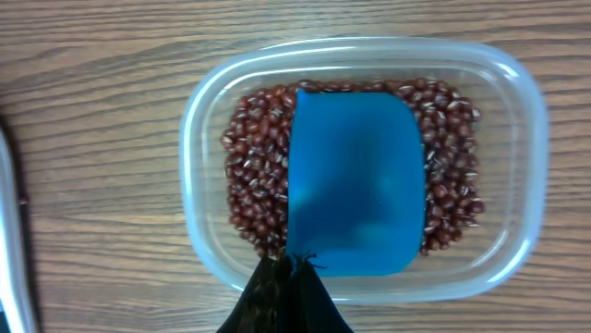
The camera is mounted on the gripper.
[INFO] the bowl located at (464, 269) from gripper fingertips: 16.9 centimetres
